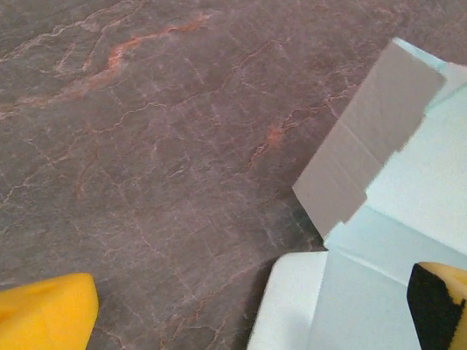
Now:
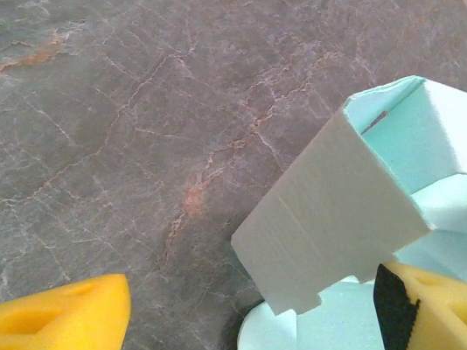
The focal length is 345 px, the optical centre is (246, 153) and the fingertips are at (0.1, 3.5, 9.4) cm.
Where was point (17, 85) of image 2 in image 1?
[175, 41]
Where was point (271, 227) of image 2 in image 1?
[332, 152]
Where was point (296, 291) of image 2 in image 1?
[343, 195]
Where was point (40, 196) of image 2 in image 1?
[180, 107]
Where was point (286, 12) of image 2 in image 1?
[368, 24]
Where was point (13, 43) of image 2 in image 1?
[176, 17]
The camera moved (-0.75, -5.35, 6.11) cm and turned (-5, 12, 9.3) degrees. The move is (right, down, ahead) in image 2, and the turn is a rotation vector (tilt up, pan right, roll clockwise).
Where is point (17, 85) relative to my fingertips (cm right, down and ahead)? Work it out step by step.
Match in image 1: (175, 41)
Lens distortion: small
Without the rotation = (175, 41) rotated by (5, -12, -9.3) degrees = (69, 17)
Parallax in y = 17 - 85 = -68 px
Pixels from centre = 17 - 153 = -136 px
Depth = (focal length × move down - pixels from centre × move ahead) / parallax = (345 × (-5.35) - (-136) × 6.11) / (-68) = (-1845.75 - (-830.96)) / (-68) = -1014.79 / (-68) = 14.9 cm
Right of the camera = (x - centre x) × depth / focal length = (17 - 246) × 14.9 / 345 = -9.9 cm
Down from the camera = (y - centre y) × depth / focal length = (85 - 153) × 14.9 / 345 = -2.9 cm
Offset = (right, down, depth) - fingertips = (-9.9, -2.9, 14.9) - (0.1, 3.5, 9.4) = (-10.0, -6.4, 5.5) cm
Would the fingertips close on that exact spot? no
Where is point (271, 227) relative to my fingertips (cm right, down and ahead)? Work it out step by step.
Match in image 1: (332, 152)
Lens distortion: small
Without the rotation = (332, 152) rotated by (5, -12, -9.3) degrees = (255, 114)
Parallax in y = 114 - 227 = -113 px
Pixels from centre = 114 - 153 = -39 px
Depth = (focal length × move down - pixels from centre × move ahead) / parallax = (345 × (-5.35) - (-39) × 6.11) / (-113) = (-1845.75 - (-238.29)) / (-113) = -1607.46 / (-113) = 14.2 cm
Right of the camera = (x - centre x) × depth / focal length = (271 - 246) × 14.2 / 345 = 1.0 cm
Down from the camera = (y - centre y) × depth / focal length = (227 - 153) × 14.2 / 345 = 3.0 cm
Offset = (right, down, depth) - fingertips = (1.0, 3.0, 14.2) - (0.1, 3.5, 9.4) = (0.9, -0.5, 4.8) cm
Would the fingertips close on that exact spot? no
